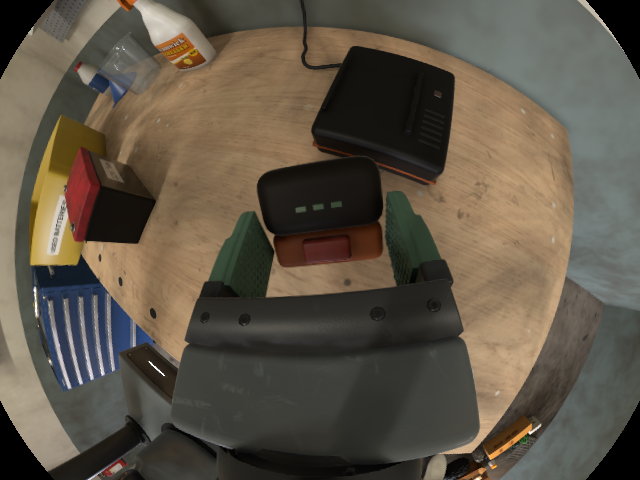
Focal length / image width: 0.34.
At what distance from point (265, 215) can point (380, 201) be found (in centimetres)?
6.7

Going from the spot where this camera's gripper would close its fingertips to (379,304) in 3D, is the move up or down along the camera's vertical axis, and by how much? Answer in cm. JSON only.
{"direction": "down", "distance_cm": 2.9}

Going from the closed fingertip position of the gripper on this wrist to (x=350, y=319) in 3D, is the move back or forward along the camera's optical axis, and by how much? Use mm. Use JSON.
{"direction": "back", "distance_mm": 71}

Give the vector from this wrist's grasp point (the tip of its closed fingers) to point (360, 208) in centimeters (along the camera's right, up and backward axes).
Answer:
(2.0, 0.8, 1.5)

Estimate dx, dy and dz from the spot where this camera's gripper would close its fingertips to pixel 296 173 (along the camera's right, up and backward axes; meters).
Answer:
(-0.015, 0.027, 0.017)

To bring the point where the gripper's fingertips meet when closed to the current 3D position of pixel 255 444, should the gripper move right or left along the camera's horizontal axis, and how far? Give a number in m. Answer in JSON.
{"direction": "left", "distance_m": 0.019}

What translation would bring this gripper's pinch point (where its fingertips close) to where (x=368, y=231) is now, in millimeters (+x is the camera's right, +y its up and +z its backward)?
(27, -4, 3)

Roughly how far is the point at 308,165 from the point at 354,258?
6.4cm

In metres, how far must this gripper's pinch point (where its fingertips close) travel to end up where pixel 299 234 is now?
0.017

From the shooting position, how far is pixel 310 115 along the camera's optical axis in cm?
24.0

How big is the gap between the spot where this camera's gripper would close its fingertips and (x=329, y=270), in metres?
0.105

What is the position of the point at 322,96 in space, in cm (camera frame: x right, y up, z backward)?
(0.3, 18.8, -23.9)

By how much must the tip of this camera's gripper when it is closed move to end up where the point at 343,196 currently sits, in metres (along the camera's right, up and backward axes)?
(0.010, 0.014, 0.017)

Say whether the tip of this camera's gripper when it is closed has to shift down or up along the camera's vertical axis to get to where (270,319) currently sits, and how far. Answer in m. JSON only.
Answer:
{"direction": "down", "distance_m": 0.035}

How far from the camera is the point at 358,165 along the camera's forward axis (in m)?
0.109

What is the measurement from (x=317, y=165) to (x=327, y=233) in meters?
0.042

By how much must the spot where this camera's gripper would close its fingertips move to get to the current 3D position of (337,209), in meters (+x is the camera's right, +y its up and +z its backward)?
(0.007, 0.007, 0.014)

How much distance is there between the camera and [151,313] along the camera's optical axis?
0.267 meters

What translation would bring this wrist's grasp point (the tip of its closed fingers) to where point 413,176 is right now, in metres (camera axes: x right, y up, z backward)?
(0.092, 0.055, -0.067)

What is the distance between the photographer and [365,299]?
64 mm
